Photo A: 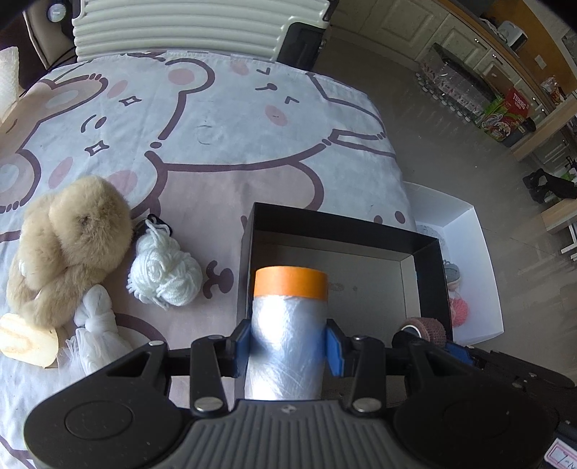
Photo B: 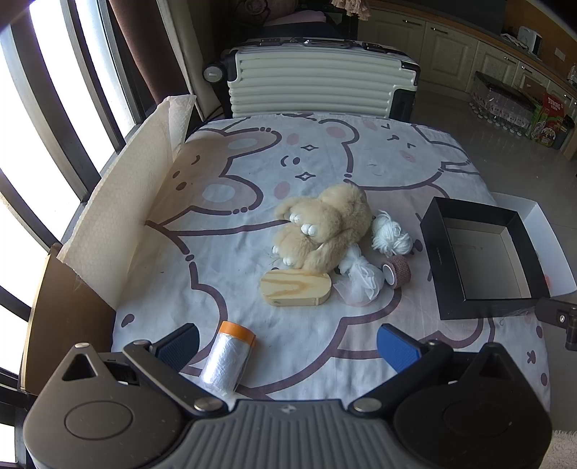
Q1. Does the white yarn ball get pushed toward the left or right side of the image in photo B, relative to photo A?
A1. right

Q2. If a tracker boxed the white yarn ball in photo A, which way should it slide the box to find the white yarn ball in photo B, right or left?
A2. right

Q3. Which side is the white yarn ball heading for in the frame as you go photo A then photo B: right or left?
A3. right

